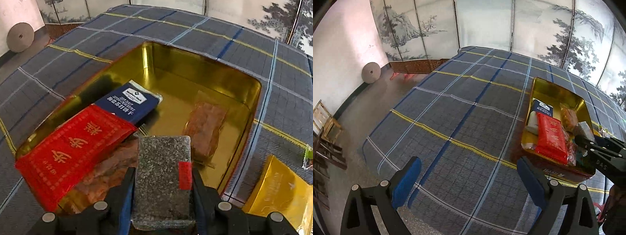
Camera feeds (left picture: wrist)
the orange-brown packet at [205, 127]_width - 37 mm.
